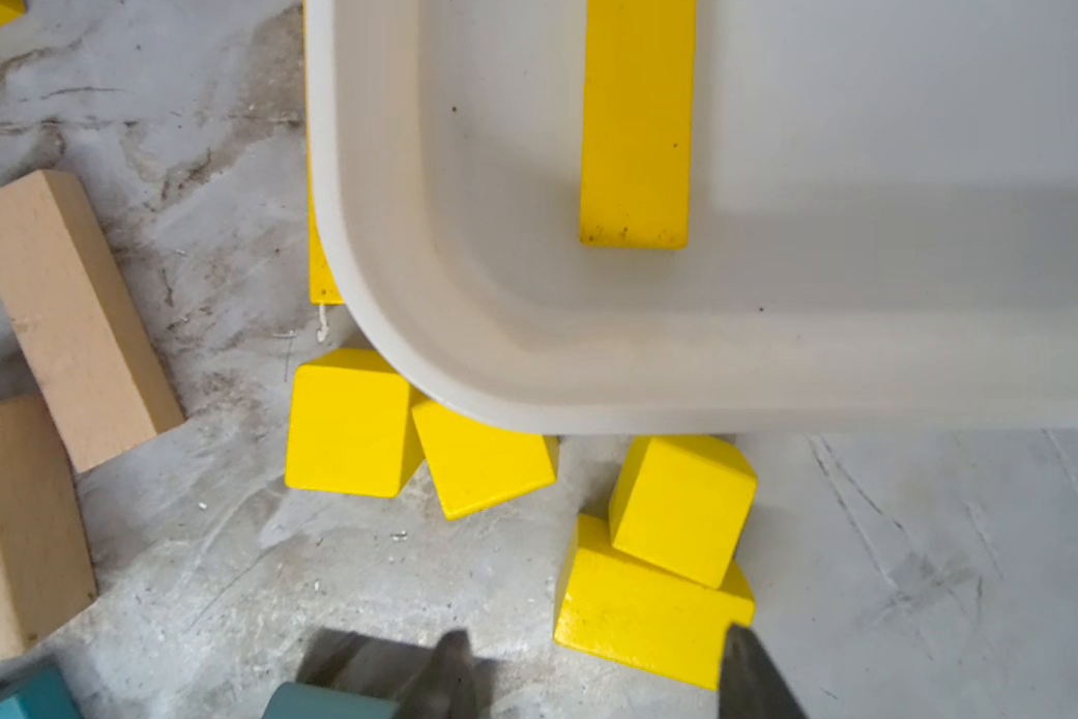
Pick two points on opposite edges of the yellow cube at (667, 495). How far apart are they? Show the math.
Physical size ≈ 3.3 cm
Edges: (621, 478), (745, 525)
Apparent size = √((745 − 621)² + (525 − 478)²) = 133 px
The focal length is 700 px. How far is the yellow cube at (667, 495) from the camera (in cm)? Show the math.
Depth = focal length × physical size ÷ apparent size = 700 × 3.3 ÷ 133 = 17.4 cm
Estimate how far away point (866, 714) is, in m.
0.211
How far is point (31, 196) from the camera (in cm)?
18.7
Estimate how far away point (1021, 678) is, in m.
0.212
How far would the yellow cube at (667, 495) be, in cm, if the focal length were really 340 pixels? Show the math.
Depth = focal length × physical size ÷ apparent size = 340 × 3.3 ÷ 133 = 8.4 cm
